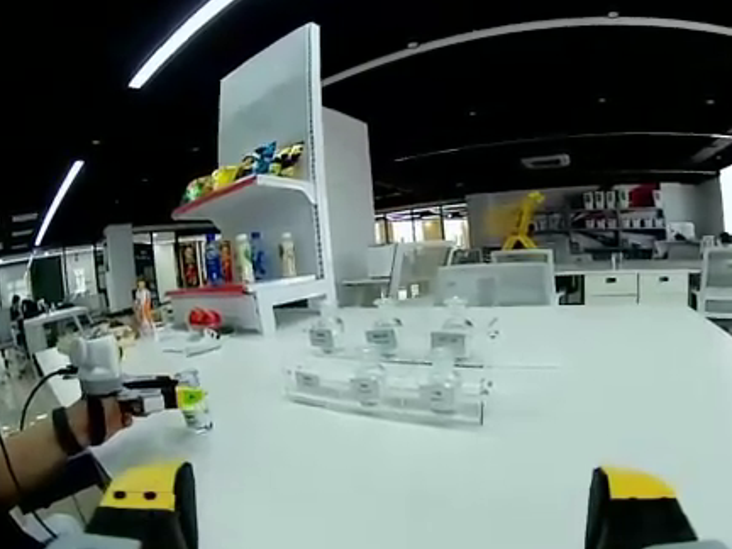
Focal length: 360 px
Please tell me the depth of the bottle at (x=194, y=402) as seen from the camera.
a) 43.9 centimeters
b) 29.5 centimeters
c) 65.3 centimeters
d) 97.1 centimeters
a) 43.9 centimeters
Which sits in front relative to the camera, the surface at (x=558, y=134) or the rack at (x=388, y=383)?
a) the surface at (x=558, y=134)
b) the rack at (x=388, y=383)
b) the rack at (x=388, y=383)
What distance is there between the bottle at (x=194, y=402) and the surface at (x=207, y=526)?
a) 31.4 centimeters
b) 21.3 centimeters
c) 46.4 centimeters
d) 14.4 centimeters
b) 21.3 centimeters
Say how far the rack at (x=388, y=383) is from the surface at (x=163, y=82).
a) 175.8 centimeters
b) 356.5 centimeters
b) 356.5 centimeters
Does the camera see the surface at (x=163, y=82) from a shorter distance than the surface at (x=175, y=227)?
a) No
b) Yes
b) Yes
